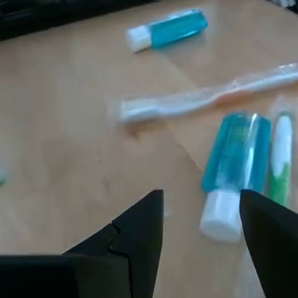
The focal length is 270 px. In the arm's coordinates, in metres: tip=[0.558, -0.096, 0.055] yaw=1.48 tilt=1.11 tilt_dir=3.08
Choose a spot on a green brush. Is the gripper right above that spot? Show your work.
Green brush: at (281, 157)
Spot straight below the gripper: (200, 251)
Gap right in the image ≈ 0.057 m
Gap up in the image ≈ 0.058 m
Image right, in the arm's axes = (cos(yaw), sin(yaw)) = (cos(1.48), sin(1.48)) = (0.091, 0.996)
Image up, in the arm's axes = (-sin(yaw), cos(yaw)) = (-0.996, 0.091)
Move = gap right × image right + gap up × image up = 0.057 × (0.091, 0.996) + 0.058 × (-0.996, 0.091) = (-0.053, 0.062) m
New position = tip + move = (0.558, -0.096) + (-0.053, 0.062) = (0.505, -0.034) m
Distance to move = √((-0.053)² + 0.062²) = 0.082 m
Lined up (within 0.02 m)? 0.082 ≥ 0.02, so no
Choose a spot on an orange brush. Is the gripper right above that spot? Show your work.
Orange brush: at (219, 97)
Spot straight below the gripper: (200, 251)
Gap right in the image ≈ 0.024 m
Gap up in the image ≈ 0.126 m
Image right, in the arm's axes = (cos(yaw), sin(yaw)) = (cos(1.48), sin(1.48)) = (0.091, 0.996)
Image up, in the arm's axes = (-sin(yaw), cos(yaw)) = (-0.996, 0.091)
Move = gap right × image right + gap up × image up = 0.024 × (0.091, 0.996) + 0.126 × (-0.996, 0.091) = (-0.123, 0.035) m
New position = tip + move = (0.558, -0.096) + (-0.123, 0.035) = (0.435, -0.061) m
Distance to move = √((-0.123)² + 0.035²) = 0.128 m
Lined up (within 0.02 m)? 0.128 ≥ 0.02, so no
